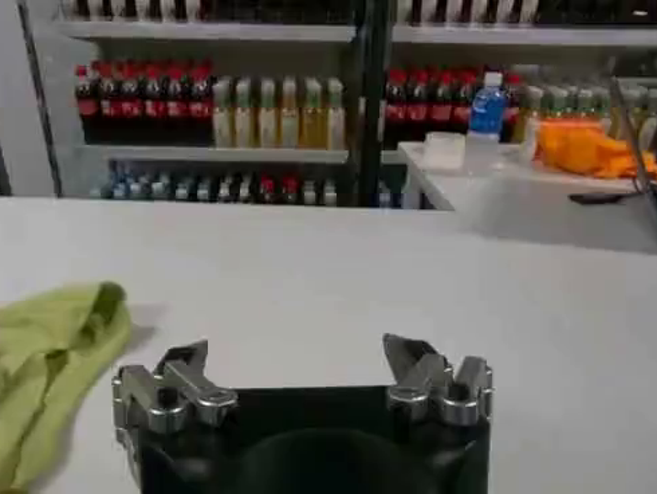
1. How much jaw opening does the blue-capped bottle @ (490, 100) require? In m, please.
Best guess: 0.065 m.
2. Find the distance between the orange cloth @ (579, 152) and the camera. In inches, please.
Its depth is about 37.5 in.
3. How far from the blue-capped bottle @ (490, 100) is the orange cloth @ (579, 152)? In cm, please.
Straight line: 25.5 cm.
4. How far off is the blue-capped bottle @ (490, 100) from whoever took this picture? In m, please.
0.880 m, roughly.
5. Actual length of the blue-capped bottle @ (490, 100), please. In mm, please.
Best guess, 125 mm.
